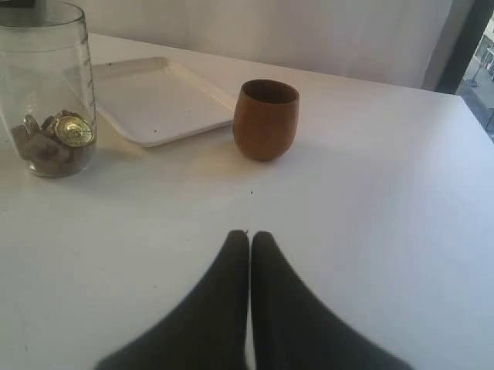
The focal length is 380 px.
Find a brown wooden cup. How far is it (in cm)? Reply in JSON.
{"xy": [266, 112], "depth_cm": 39.7}
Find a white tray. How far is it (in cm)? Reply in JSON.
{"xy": [155, 102], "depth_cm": 53.4}
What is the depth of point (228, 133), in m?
0.489
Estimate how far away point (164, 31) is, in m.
0.727
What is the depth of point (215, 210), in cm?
36.7
